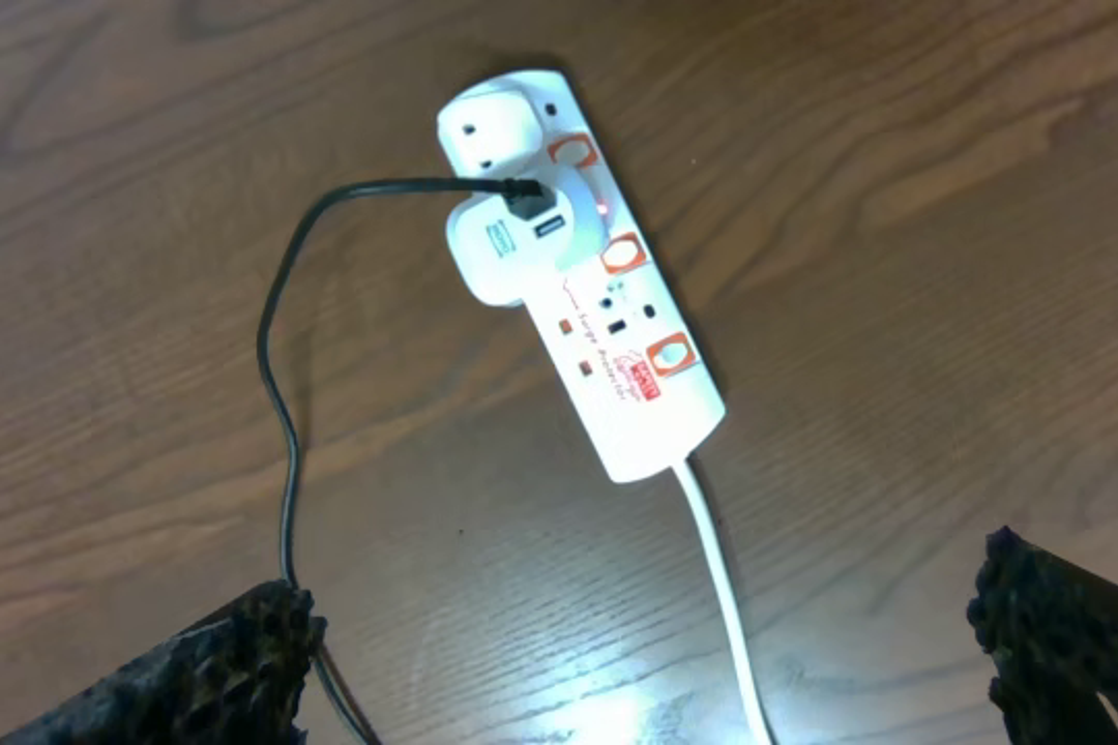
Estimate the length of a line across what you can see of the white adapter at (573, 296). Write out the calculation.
True size ≈ 20.5 cm
Opposite edges: (468, 89), (662, 471)
Size in the image = sqrt((662 - 468)^2 + (471 - 89)^2) = 428 px
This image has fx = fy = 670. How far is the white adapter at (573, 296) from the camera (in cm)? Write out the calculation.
Depth = focal length * true size / size in the image = 670 * 20.5 / 428 = 32.1 cm
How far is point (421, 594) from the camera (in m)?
0.360
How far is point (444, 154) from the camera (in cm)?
35.3
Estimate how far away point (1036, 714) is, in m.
0.083
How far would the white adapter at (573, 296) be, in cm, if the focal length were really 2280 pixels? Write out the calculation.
Depth = focal length * true size / size in the image = 2280 * 20.5 / 428 = 109.2 cm
